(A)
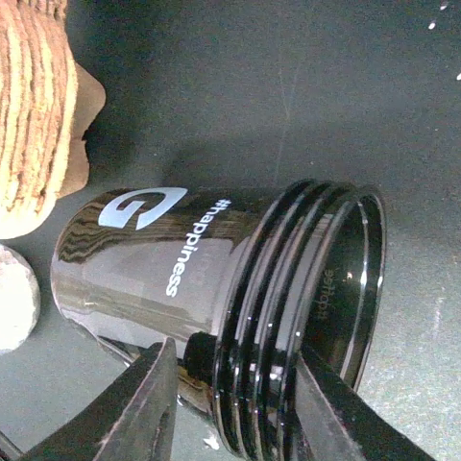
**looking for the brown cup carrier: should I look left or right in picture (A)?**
left

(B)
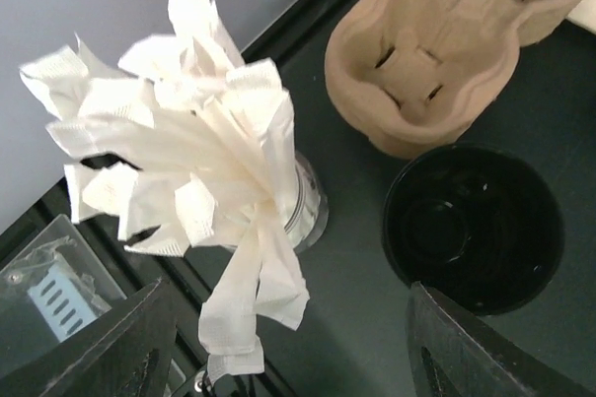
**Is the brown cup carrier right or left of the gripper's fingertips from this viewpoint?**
right

